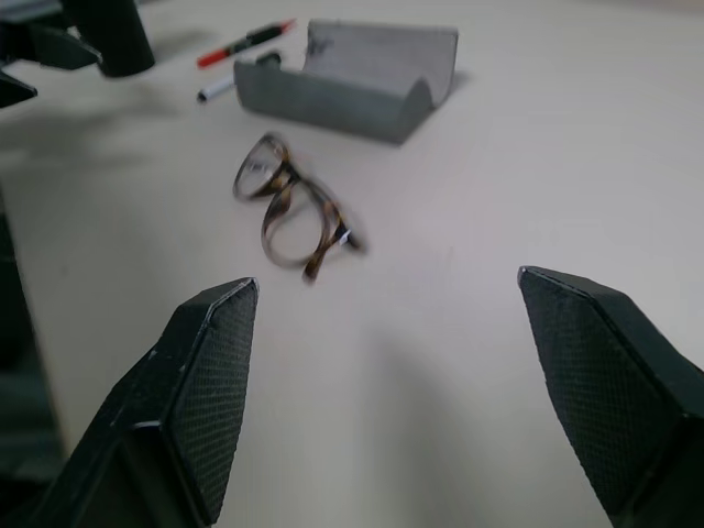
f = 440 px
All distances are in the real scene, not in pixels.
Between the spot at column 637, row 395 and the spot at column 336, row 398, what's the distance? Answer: 121 millimetres
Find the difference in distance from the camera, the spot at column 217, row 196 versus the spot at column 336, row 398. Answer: 110 millimetres
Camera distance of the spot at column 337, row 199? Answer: 260 millimetres
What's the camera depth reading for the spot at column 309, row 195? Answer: 266 millimetres
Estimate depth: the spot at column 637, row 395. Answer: 61 millimetres
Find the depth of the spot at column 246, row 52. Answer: 462 millimetres
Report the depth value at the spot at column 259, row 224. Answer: 253 millimetres
